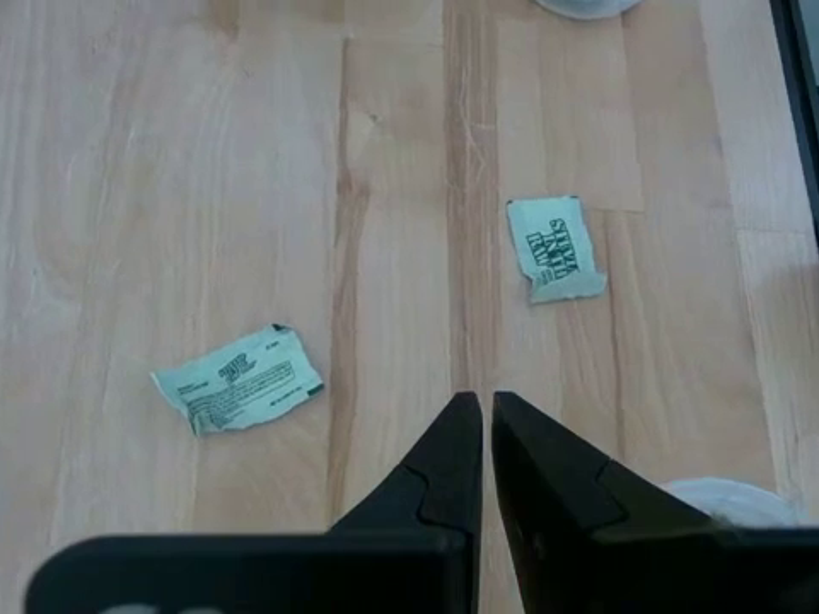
(1) lateral delta fingertips to the pale green Stevia packet at [239, 386]
I need it in centimetres.
Solution: 8.1 left
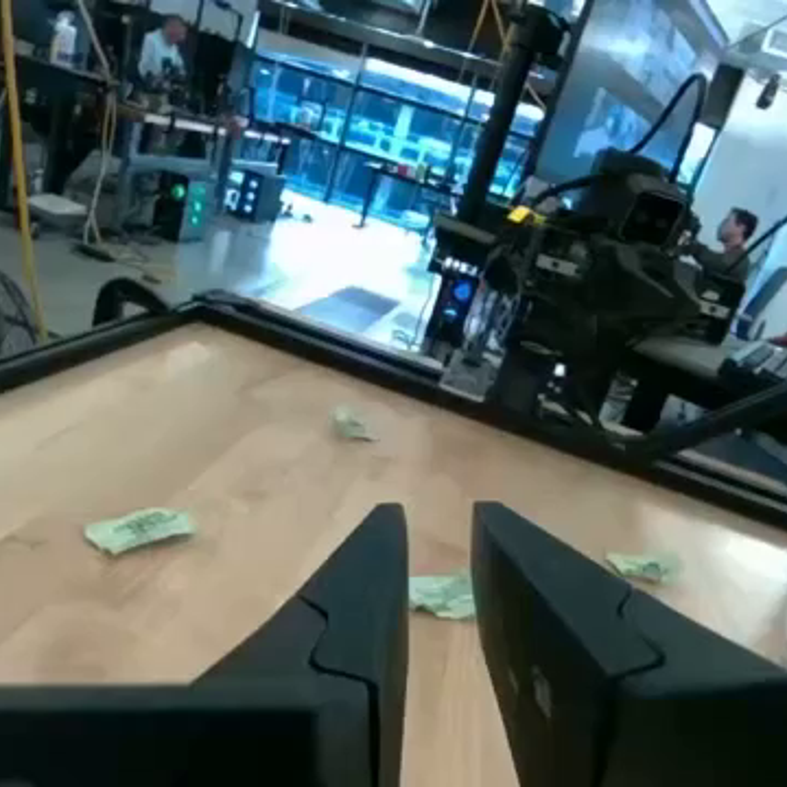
(2) lateral delta fingertips to the green packet at [116, 534]
I need it in centimetres.
Solution: 15.0 left
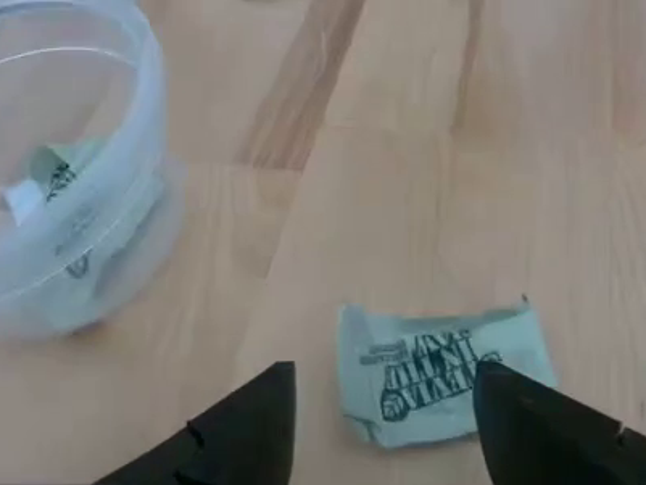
(3) lateral delta fingertips to the small pale green paper packet at [406, 356]
I need it in centimetres.
Solution: 0.8 right
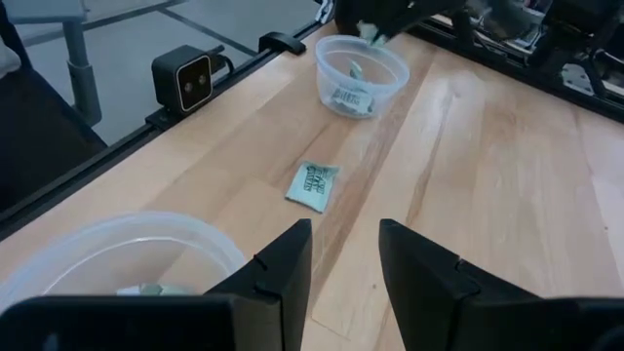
(4) lateral delta fingertips to the small pale green paper packet at [308, 193]
I need it in centimetres.
Solution: 1.5 left
